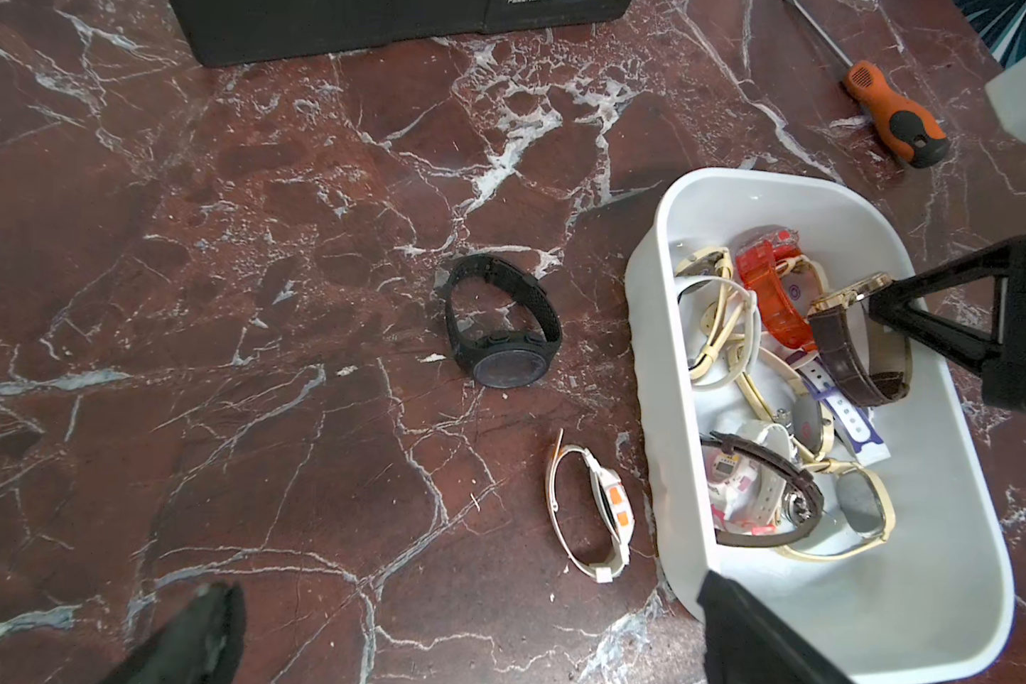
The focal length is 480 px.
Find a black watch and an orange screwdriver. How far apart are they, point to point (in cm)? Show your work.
Black watch: pixel (506, 360), depth ≈ 25.3 cm
Orange screwdriver: pixel (905, 123), depth ≈ 38.8 cm
Offset in the image plane ≈ 37.7 cm
Depth offset = 38.8 - 25.3 = 13.5 cm
Straight-line distance = √(offset in the image plane² + depth offset²) = √(37.7² + 13.5²) = 40.0 cm
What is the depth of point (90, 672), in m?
0.210
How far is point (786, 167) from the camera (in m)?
0.381
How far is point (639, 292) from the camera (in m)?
0.284
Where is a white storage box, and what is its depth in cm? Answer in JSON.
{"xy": [905, 611], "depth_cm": 24.2}
